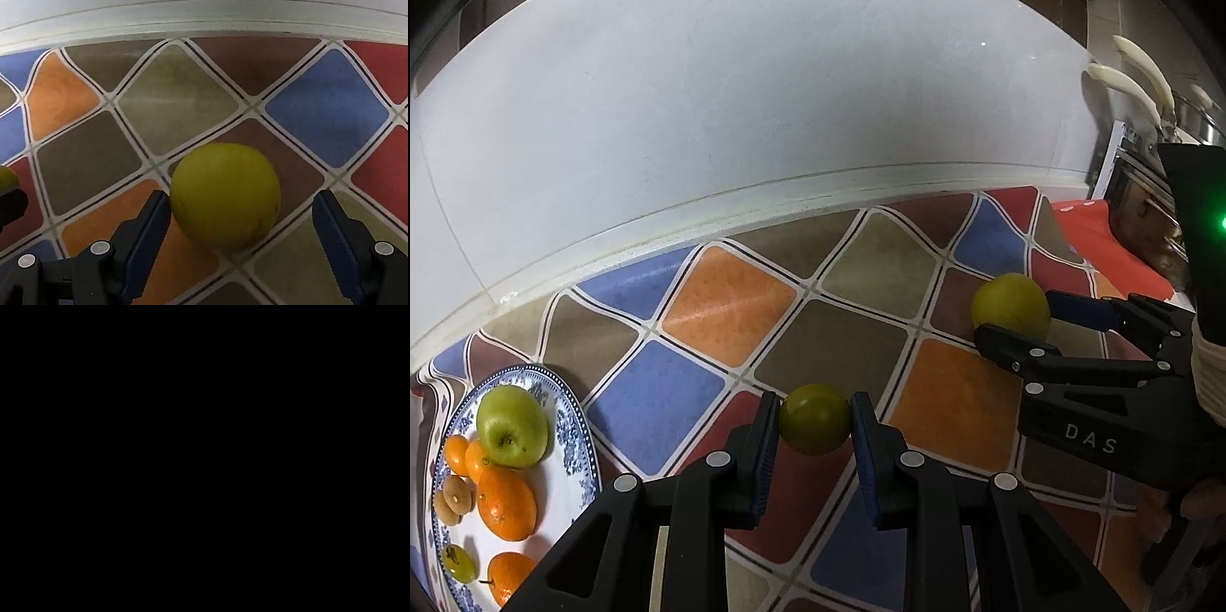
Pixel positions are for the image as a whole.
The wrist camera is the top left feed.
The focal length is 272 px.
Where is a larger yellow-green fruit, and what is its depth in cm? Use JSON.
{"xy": [225, 198], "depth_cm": 10.2}
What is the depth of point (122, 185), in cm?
14.8
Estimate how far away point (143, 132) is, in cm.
17.6
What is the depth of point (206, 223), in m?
0.102
